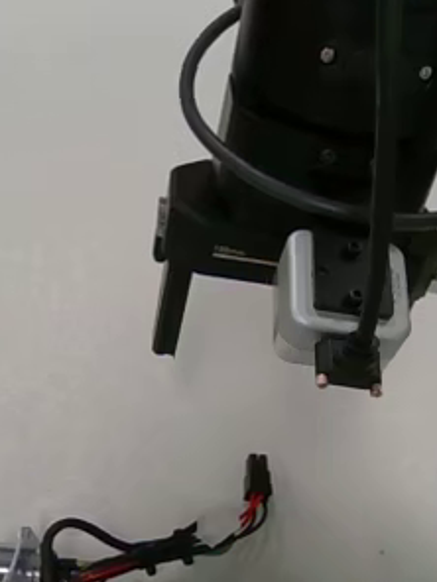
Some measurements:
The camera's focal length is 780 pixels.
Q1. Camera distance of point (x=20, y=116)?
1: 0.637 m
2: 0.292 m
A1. 1

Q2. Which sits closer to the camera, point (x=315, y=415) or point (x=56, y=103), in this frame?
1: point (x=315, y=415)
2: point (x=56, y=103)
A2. 1

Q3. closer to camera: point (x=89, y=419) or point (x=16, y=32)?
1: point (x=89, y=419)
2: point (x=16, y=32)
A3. 1

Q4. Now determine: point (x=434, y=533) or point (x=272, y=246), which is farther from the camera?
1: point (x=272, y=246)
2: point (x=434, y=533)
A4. 2

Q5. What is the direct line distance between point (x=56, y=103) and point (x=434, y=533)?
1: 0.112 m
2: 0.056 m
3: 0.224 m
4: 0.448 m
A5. 4

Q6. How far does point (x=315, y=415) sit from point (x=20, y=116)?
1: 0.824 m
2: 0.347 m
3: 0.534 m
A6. 2

